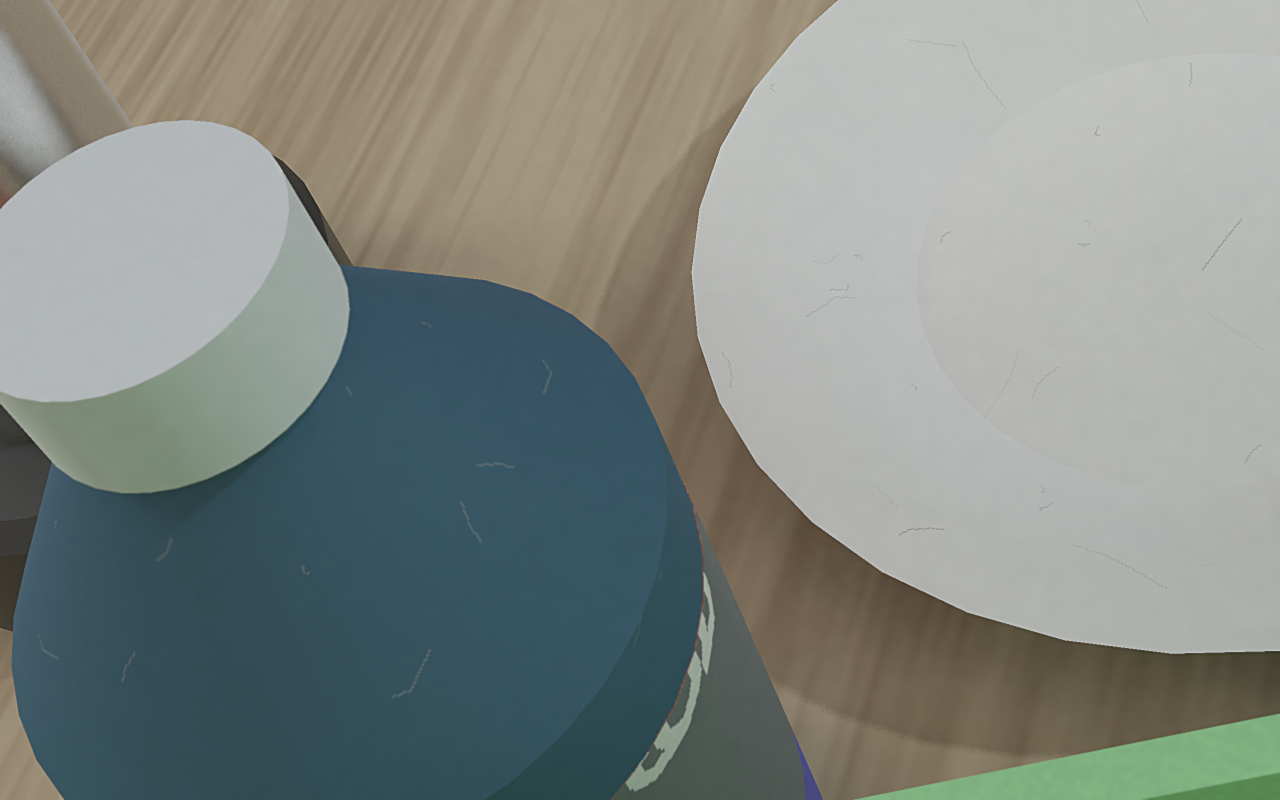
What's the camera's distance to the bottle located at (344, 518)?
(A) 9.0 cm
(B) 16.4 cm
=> (B) 16.4 cm
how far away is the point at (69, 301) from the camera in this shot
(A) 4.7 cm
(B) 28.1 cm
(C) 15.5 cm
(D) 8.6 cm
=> (C) 15.5 cm
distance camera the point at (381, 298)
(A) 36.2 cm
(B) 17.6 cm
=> (B) 17.6 cm
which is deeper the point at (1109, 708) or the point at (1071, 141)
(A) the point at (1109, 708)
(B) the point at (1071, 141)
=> (B) the point at (1071, 141)
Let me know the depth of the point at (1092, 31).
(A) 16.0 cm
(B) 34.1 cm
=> (B) 34.1 cm
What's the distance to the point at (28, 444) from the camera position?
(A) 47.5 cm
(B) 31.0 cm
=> (B) 31.0 cm
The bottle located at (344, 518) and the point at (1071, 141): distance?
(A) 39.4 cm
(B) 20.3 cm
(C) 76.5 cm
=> (B) 20.3 cm
